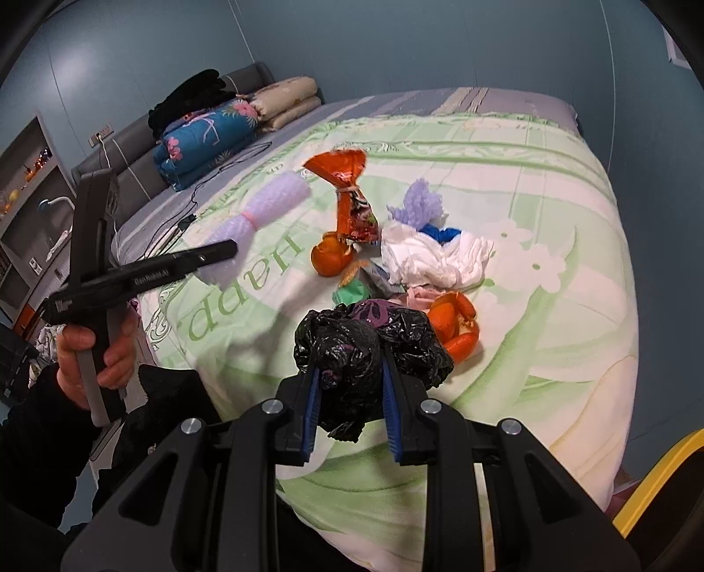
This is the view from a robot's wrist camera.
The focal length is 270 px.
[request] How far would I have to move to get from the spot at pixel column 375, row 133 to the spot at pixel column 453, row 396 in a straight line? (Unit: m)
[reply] 0.714 metres
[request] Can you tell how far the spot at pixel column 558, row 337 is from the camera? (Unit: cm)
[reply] Maybe 17.8 centimetres.
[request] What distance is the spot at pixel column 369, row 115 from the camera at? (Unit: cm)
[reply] Roughly 105.4 centimetres.
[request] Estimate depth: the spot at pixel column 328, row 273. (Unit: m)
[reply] 0.324 metres, roughly.
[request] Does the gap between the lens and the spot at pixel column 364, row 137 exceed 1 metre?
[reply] No.
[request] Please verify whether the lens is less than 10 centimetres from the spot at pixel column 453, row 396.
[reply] No.
